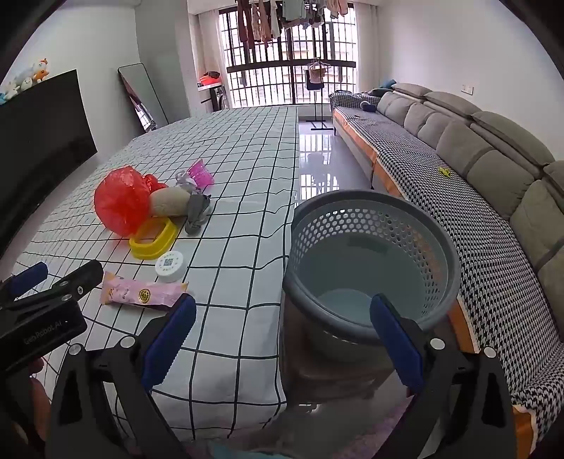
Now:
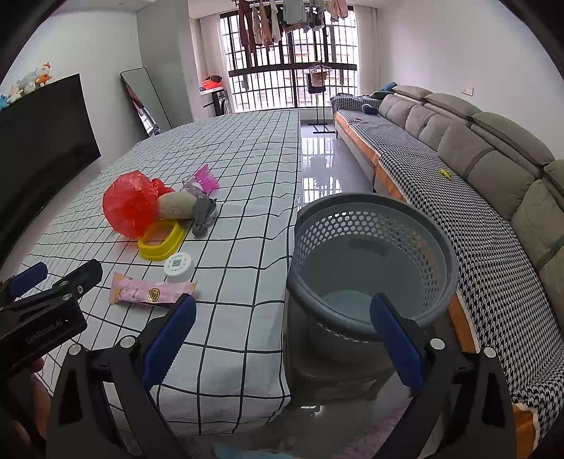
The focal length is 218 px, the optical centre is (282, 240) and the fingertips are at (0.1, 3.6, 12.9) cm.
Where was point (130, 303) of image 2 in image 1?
[120, 304]
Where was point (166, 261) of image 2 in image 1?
[157, 260]
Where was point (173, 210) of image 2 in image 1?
[166, 207]
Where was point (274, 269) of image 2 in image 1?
[269, 269]
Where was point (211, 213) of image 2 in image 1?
[205, 210]
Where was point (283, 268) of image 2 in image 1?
[279, 268]
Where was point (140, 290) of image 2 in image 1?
[130, 290]
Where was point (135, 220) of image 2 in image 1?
[126, 217]
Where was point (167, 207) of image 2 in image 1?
[160, 203]
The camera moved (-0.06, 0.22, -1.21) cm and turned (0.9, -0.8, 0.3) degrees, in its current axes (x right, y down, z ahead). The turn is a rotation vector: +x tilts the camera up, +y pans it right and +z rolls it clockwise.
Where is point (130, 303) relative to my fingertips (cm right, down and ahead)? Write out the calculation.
In image 1: (120, 304)
Lens distortion: too large to triangulate
Estimated depth ≈ 20.6 cm
Right of the camera ≈ -18.4 cm
Down from the camera ≈ 7.6 cm
From the fingertips = (right, down, depth) - fingertips = (-18.4, 7.6, 20.6) - (0.1, 3.6, 12.9) = (-18.5, 4.0, 7.7) cm
Would closing now pinch that exact spot? no
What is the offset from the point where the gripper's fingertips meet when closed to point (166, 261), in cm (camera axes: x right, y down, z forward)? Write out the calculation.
In image 1: (157, 260)
Lens distortion: too large to triangulate
Estimated depth ≈ 23.7 cm
Right of the camera ≈ -14.2 cm
Down from the camera ≈ 2.5 cm
From the fingertips = (right, down, depth) - fingertips = (-14.2, 2.5, 23.7) - (0.1, 3.6, 12.9) = (-14.3, -1.1, 10.8) cm
Would closing now pinch that exact spot? no
